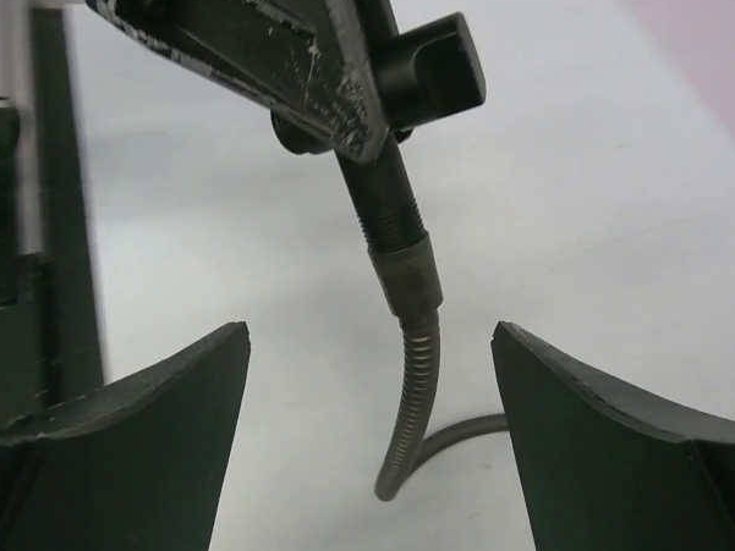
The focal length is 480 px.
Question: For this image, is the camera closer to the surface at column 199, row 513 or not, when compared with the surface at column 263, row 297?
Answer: Yep.

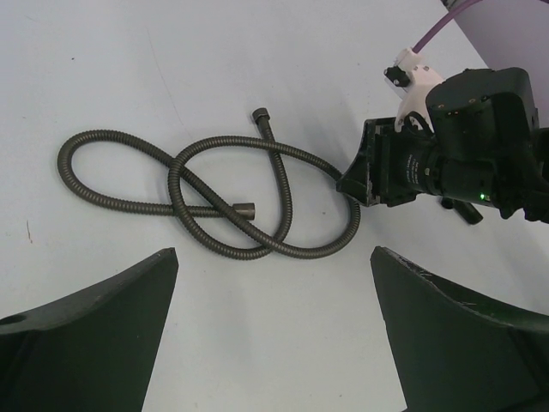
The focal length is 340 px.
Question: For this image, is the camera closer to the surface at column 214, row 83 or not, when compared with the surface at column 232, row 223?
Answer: Nope.

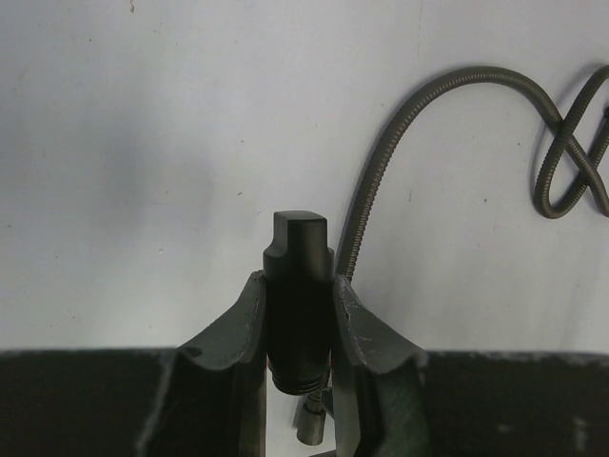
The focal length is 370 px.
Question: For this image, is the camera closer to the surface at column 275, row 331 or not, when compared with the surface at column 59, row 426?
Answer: Nope.

